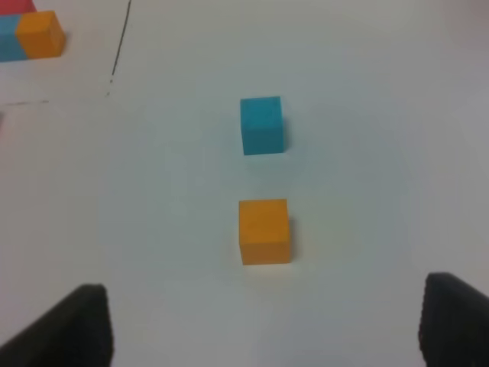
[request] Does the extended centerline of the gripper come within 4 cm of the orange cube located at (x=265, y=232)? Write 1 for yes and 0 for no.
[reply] 0
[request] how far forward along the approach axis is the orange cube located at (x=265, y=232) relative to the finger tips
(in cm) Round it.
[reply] 22 cm
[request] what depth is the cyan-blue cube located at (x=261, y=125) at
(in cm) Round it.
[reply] 43 cm
